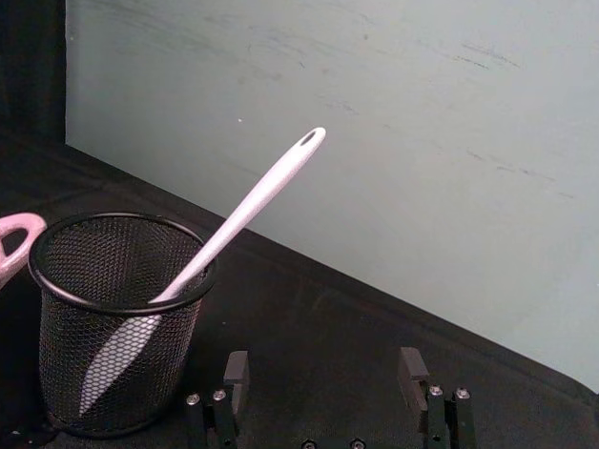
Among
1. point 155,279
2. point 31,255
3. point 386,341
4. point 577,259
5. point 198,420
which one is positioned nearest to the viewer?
point 198,420

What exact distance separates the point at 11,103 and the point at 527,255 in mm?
1060

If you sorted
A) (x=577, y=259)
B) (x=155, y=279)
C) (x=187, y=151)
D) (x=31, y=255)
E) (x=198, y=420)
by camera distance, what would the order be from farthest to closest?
(x=187, y=151), (x=577, y=259), (x=155, y=279), (x=31, y=255), (x=198, y=420)

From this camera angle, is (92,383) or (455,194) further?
(455,194)

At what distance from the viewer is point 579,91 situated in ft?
1.832

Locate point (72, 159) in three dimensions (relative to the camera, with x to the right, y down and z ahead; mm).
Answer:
(-283, -81, 462)

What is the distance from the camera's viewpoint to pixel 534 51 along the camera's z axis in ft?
1.826

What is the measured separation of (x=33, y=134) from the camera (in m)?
0.488

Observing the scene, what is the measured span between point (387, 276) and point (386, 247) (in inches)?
2.59

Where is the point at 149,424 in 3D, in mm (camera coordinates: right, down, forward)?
(-92, 123, 228)

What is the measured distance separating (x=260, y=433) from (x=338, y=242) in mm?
538

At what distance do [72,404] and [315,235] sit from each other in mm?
601

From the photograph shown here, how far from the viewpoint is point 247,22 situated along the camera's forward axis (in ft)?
2.175

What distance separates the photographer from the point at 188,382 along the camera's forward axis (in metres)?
0.262

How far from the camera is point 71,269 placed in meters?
0.207

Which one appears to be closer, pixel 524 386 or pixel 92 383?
pixel 92 383

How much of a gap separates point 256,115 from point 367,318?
48.5cm

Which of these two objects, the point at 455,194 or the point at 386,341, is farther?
the point at 455,194

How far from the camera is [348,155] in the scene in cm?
69.5

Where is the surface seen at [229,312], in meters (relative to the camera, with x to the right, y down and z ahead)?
(-0.061, 0.076, 0.327)

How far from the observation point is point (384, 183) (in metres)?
0.693

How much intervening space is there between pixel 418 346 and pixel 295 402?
14.6cm

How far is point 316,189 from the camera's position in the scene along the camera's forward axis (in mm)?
737
